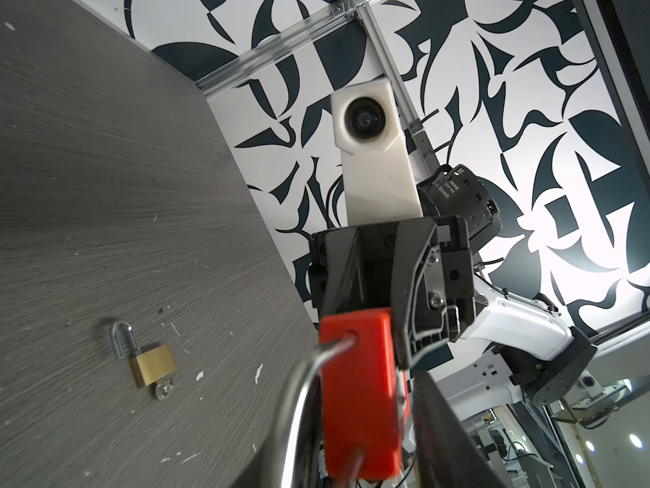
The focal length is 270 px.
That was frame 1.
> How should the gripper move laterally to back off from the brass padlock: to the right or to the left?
Right.
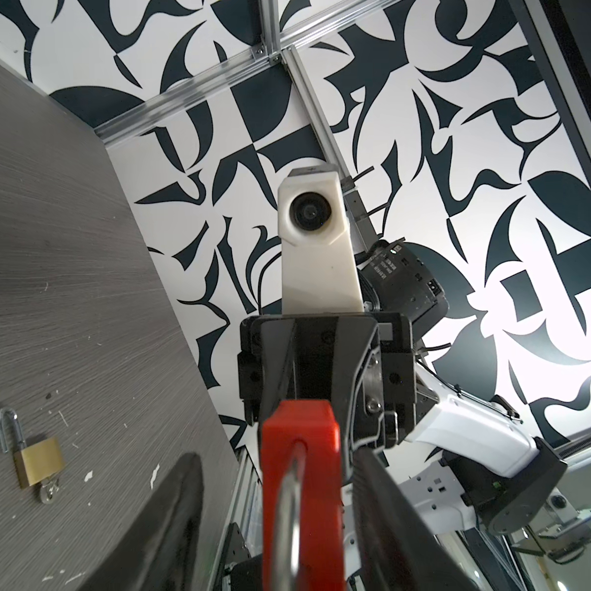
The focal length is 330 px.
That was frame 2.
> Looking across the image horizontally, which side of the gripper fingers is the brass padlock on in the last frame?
Left.
